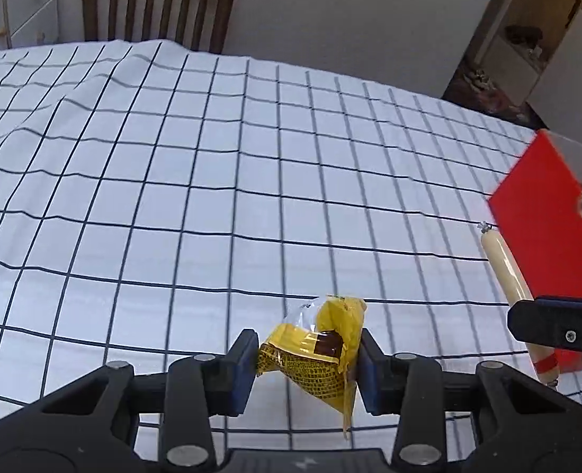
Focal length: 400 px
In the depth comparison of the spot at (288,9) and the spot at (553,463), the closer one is the spot at (553,463).
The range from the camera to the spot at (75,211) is 279 mm.
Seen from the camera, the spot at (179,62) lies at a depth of 435 mm.
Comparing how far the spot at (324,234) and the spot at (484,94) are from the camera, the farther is the spot at (484,94).
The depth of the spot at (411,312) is 291 mm.
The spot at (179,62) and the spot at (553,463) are 494 mm apart.
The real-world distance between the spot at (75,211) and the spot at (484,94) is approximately 2773 mm.
